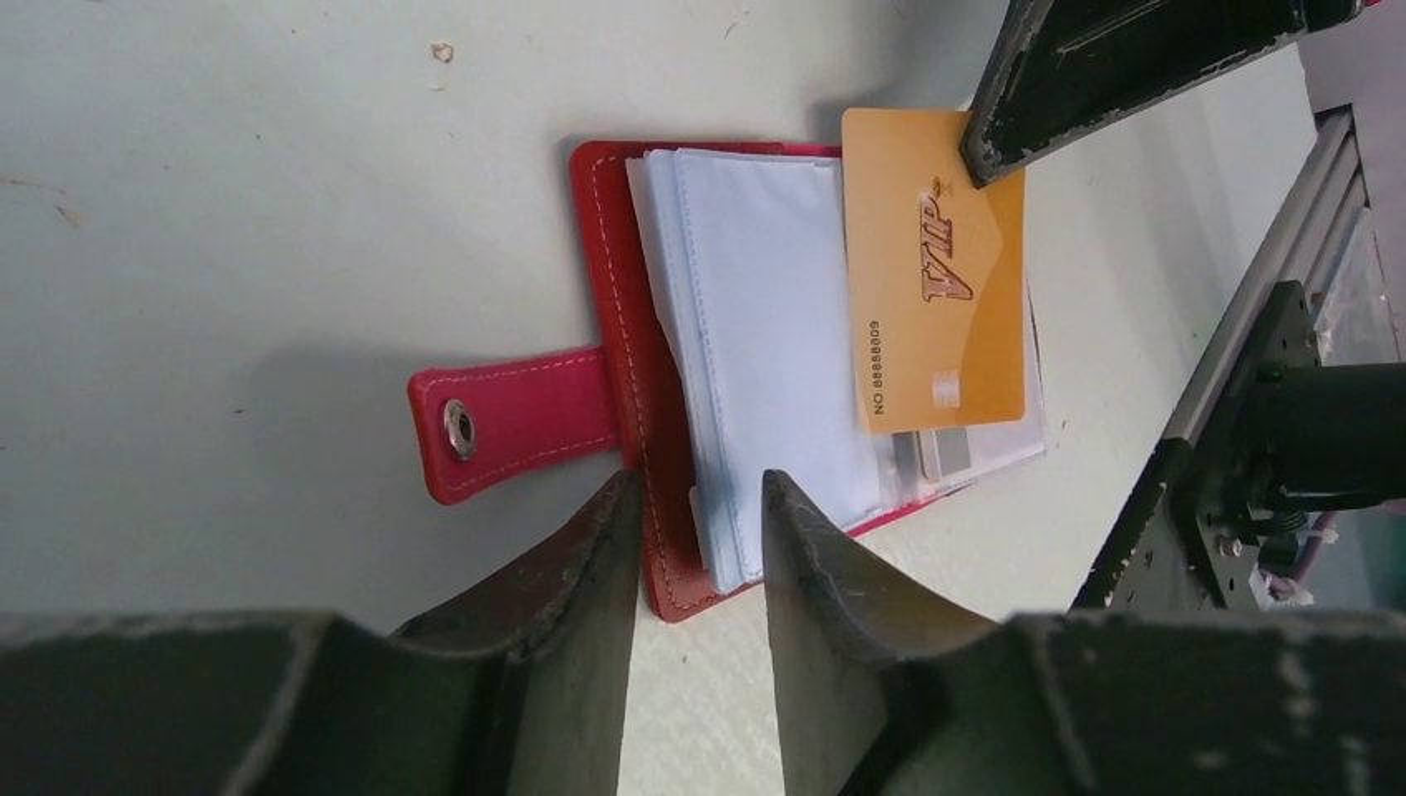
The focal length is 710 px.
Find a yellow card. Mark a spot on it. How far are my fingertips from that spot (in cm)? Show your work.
Where the fingertips would meet: pixel (699, 486), depth ≈ 14.9 cm
Yellow card: pixel (934, 232), depth ≈ 19.1 cm
Forward = object depth - fingertip depth = 19.1 - 14.9 = 4.2 cm
Right of the fingertips ≈ 6.3 cm
Down from the fingertips ≈ -6.3 cm
Straight-line distance = sqrt(forward^2 + right^2 + down^2) = sqrt(4.2^2 + 6.3^2 + (-6.3)^2) = 9.8 cm
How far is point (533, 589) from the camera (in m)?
0.084
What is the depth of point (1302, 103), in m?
0.452
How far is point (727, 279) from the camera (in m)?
0.157
